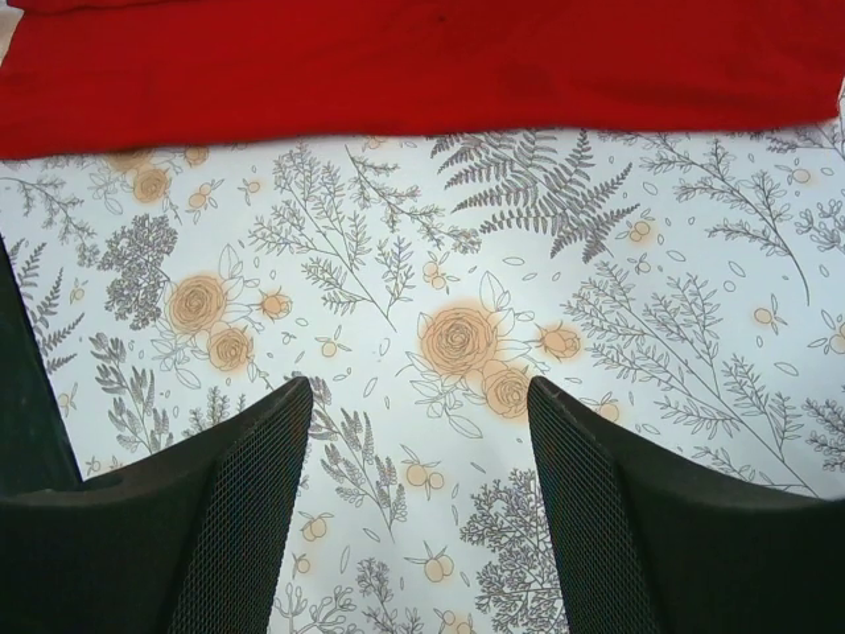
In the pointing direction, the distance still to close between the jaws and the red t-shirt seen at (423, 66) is 28 centimeters.
